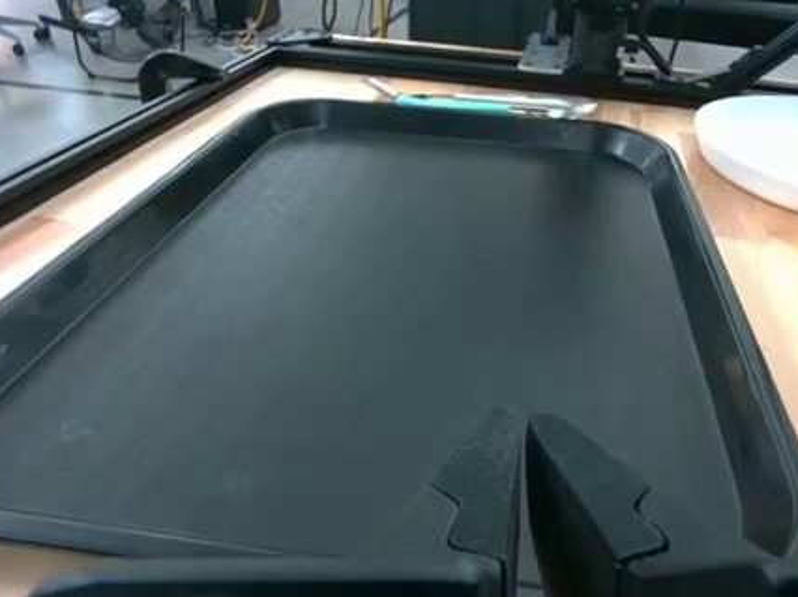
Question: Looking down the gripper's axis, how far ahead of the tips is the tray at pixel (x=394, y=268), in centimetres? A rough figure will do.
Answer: 25 centimetres

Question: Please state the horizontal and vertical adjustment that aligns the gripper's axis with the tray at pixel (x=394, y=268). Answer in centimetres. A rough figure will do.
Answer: left: 5 centimetres, down: 4 centimetres

